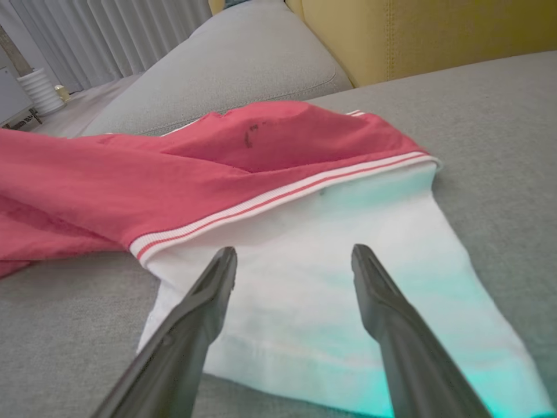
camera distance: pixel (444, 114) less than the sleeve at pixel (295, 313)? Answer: nope
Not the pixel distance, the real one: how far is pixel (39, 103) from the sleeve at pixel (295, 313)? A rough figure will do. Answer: 3.7m
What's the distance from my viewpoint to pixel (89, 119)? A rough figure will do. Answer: 2.2m
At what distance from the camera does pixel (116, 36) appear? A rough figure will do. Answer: 3.2m
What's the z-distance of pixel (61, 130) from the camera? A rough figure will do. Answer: 2.2m
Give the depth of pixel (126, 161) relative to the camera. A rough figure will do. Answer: 0.2m
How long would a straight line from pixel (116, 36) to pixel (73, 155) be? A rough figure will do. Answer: 3.9m
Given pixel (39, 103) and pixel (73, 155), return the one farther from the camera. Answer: pixel (39, 103)
